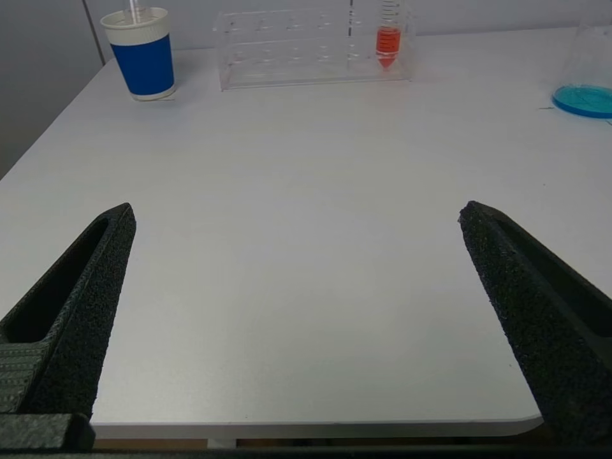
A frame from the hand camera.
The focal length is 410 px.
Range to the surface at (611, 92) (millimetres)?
Approximately 428 mm.
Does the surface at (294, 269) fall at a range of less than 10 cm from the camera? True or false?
False
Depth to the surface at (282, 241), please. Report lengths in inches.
11.9 in, roughly.
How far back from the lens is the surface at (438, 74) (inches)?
Depth: 20.7 in.
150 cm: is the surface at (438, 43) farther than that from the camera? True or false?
False
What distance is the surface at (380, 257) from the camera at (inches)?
11.4 in or so.
